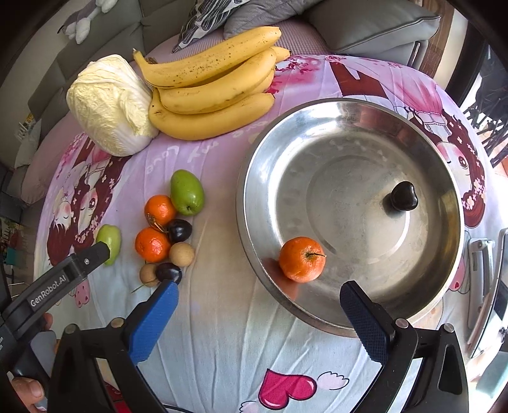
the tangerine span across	37 millimeters.
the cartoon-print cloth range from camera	155 millimeters.
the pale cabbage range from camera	147 millimeters.
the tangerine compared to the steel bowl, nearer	The tangerine.
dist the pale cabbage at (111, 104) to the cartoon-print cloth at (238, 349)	300 millimeters.
